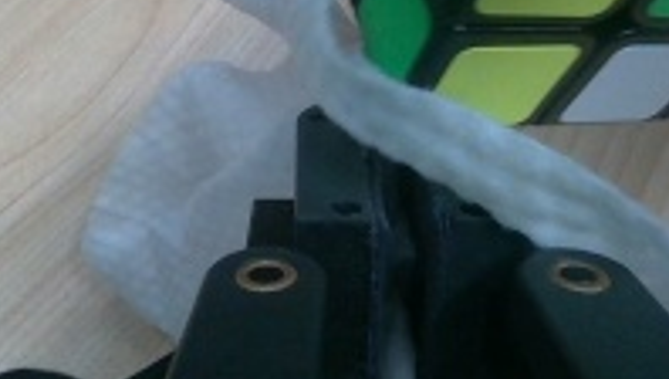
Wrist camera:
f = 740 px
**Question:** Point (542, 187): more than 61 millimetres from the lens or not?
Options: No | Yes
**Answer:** Yes

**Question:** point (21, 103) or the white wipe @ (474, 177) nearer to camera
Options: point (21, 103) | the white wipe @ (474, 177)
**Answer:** the white wipe @ (474, 177)

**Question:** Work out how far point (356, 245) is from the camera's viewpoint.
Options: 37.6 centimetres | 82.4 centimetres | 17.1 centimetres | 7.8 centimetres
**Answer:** 7.8 centimetres

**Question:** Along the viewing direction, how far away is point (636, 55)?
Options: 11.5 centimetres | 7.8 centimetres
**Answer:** 7.8 centimetres

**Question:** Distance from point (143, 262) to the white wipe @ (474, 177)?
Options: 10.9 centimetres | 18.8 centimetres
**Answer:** 10.9 centimetres

